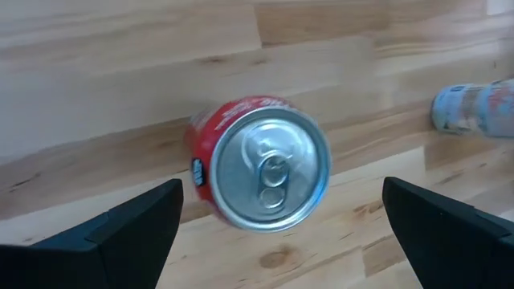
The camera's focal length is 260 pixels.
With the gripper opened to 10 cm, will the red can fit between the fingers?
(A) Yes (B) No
(A) Yes
